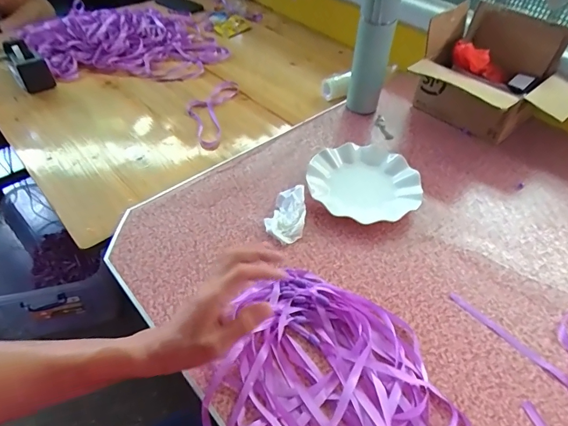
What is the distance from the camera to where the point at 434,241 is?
0.57 metres

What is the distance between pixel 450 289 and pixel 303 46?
0.75 meters

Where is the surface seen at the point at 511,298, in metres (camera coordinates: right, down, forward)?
(0.305, 0.114, 0.505)

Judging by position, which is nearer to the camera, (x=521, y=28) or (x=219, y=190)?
(x=219, y=190)

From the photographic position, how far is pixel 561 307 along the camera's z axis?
0.49 meters

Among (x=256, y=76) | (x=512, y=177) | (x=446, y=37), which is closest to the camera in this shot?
(x=512, y=177)

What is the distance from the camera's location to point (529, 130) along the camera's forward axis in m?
0.74

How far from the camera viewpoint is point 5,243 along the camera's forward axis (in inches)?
54.99

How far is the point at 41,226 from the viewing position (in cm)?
142.1

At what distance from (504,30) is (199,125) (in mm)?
636

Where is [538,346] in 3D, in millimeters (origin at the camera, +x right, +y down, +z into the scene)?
(313, 163, 461)

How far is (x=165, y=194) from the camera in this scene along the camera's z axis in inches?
24.52

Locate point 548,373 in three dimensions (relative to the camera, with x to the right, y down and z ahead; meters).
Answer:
(0.309, 0.187, 0.437)

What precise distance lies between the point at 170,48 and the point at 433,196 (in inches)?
32.67

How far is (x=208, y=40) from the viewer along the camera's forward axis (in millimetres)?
1064

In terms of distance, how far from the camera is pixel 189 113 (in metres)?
0.84

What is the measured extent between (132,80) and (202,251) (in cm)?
62.3

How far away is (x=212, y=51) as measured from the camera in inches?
40.34

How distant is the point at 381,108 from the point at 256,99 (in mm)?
292

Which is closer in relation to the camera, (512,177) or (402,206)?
(402,206)

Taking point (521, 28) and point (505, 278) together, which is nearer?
point (505, 278)

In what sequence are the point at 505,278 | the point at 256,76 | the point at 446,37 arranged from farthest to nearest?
the point at 256,76
the point at 446,37
the point at 505,278

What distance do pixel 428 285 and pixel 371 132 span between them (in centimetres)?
34.2
